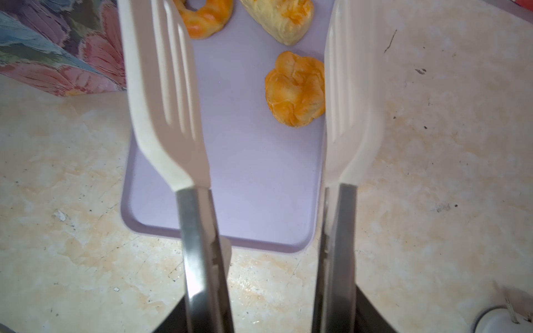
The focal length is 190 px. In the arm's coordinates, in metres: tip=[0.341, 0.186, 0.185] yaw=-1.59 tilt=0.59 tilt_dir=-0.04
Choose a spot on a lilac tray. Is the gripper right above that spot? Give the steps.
Lilac tray: at (253, 187)
Going straight down, the gripper lands at: (266, 216)
Offset right in the image ≈ -0.018 m
Offset up in the image ≈ 0.038 m
Image right, in the arm's axes = (cos(yaw), sin(yaw)) = (cos(-1.59), sin(-1.59)) = (-0.019, -1.000)
Image up, in the arm's axes = (-sin(yaw), cos(yaw)) = (1.000, -0.019)
Move = offset right × image right + offset up × image up = -0.018 × (-0.019, -1.000) + 0.038 × (1.000, -0.019) = (0.038, 0.017) m
Target = tip + move = (0.341, 0.186) + (0.038, 0.017) = (0.379, 0.203) m
Distance to move = √(0.038² + 0.017²) = 0.042 m
Lined up (within 0.02 m)? 0.042 ≥ 0.02, so no
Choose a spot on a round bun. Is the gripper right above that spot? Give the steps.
Round bun: at (296, 89)
Going straight down, the gripper lands at: (266, 216)
Offset right in the image ≈ 0.035 m
Offset up in the image ≈ 0.147 m
Image right, in the arm's axes = (cos(yaw), sin(yaw)) = (cos(-1.59), sin(-1.59)) = (-0.019, -1.000)
Image up, in the arm's axes = (-sin(yaw), cos(yaw)) = (1.000, -0.019)
Move = offset right × image right + offset up × image up = 0.035 × (-0.019, -1.000) + 0.147 × (1.000, -0.019) = (0.146, -0.038) m
Target = tip + move = (0.341, 0.186) + (0.146, -0.038) = (0.487, 0.148) m
Distance to move = √(0.146² + (-0.038)²) = 0.151 m
Lined up (within 0.02 m)? 0.151 ≥ 0.02, so no
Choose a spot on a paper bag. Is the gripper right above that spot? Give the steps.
Paper bag: at (57, 57)
Going straight down, the gripper lands at: (266, 216)
Offset right in the image ≈ -0.233 m
Offset up in the image ≈ 0.174 m
Image right, in the arm's axes = (cos(yaw), sin(yaw)) = (cos(-1.59), sin(-1.59)) = (-0.019, -1.000)
Image up, in the arm's axes = (-sin(yaw), cos(yaw)) = (1.000, -0.019)
Move = offset right × image right + offset up × image up = -0.233 × (-0.019, -1.000) + 0.174 × (1.000, -0.019) = (0.178, 0.230) m
Target = tip + move = (0.341, 0.186) + (0.178, 0.230) = (0.519, 0.416) m
Distance to move = √(0.178² + 0.230²) = 0.291 m
Lined up (within 0.02 m)? 0.291 ≥ 0.02, so no
